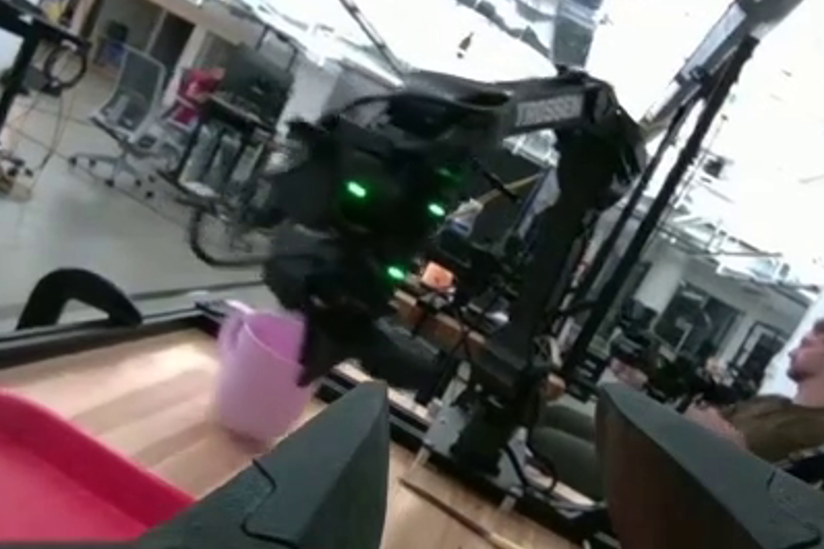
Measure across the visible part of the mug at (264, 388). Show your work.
Actual size ≈ 12.4 cm
Opposite edges: (263, 440), (267, 312)
Size in the image = sqrt((267 - 263)^2 + (440 - 312)^2) = 128 px
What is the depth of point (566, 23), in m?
4.597
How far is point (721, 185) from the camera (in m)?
4.760
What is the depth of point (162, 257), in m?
4.222
